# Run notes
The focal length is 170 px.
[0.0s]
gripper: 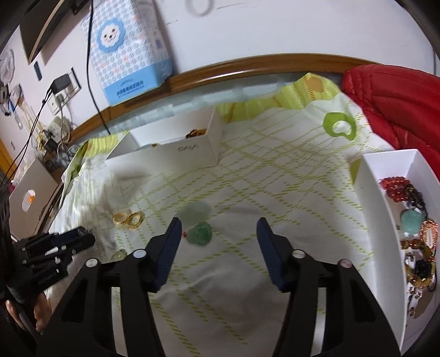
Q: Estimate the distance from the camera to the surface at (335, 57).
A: About 8.0 in
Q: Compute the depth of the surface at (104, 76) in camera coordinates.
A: About 9.8 in
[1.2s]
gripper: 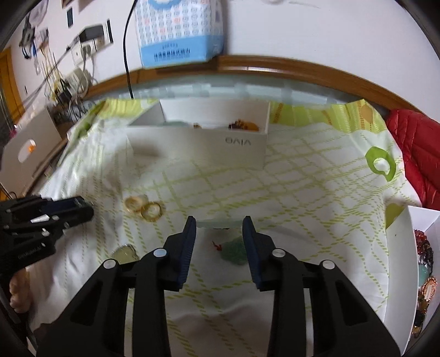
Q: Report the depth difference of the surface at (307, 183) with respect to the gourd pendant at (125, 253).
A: About 1.4 in
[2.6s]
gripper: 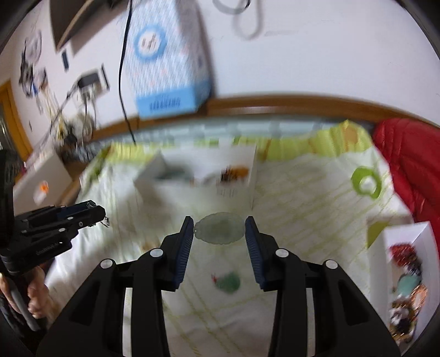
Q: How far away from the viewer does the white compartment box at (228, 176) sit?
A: About 10.1 in
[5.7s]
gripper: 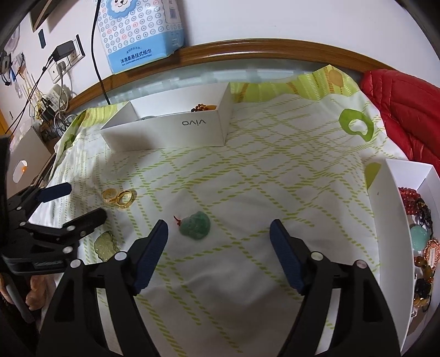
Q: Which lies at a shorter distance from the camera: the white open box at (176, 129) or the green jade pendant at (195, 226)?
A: The green jade pendant
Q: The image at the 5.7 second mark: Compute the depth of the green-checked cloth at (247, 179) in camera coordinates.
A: About 6.0 in
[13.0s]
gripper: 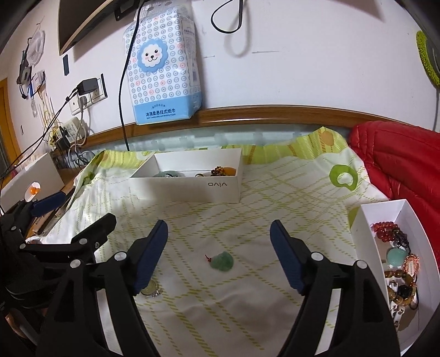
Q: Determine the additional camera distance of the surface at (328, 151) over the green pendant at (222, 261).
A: About 4.2 in
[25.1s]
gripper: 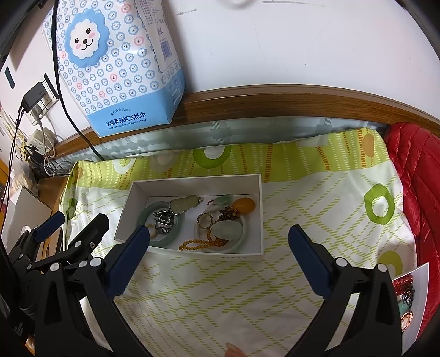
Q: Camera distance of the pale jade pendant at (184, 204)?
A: About 9.2 in
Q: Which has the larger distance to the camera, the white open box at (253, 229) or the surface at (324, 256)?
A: The white open box at (253, 229)
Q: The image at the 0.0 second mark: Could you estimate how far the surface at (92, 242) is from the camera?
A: About 6.3 in
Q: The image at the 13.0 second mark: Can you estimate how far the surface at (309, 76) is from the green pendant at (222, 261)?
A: About 15.7 in
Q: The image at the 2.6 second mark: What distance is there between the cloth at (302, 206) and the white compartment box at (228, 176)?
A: About 4.7 in
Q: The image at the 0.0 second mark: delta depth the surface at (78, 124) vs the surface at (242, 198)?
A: About 11.0 in
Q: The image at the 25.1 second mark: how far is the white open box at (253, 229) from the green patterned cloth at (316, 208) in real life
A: About 3.5 in
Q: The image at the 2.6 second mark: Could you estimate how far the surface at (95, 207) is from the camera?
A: About 6.3 in
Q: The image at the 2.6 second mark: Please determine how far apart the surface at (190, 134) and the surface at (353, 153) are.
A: About 14.6 in
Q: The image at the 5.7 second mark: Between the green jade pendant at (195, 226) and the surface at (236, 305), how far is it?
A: About 2.7 in
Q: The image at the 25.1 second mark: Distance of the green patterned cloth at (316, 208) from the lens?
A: About 7.6 in
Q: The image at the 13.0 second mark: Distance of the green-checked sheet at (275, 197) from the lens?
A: About 9.4 in
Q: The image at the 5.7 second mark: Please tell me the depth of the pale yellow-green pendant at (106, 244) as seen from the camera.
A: About 5.1 in
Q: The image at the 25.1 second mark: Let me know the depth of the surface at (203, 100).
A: About 8.5 in
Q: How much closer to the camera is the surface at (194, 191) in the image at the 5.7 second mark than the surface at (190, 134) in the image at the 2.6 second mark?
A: 10.4 in
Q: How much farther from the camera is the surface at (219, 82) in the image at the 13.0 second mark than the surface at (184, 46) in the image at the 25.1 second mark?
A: 6.6 in
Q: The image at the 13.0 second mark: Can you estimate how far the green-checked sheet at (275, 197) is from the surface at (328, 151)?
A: About 6.3 in
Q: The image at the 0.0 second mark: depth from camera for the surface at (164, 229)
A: About 6.6 in
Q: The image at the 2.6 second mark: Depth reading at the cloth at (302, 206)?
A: About 7.9 in
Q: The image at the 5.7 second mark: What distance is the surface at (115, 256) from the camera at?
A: About 2.6 in
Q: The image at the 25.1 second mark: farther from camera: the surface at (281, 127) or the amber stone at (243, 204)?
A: The surface at (281, 127)
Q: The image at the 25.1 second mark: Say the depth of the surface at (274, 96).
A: About 7.7 in
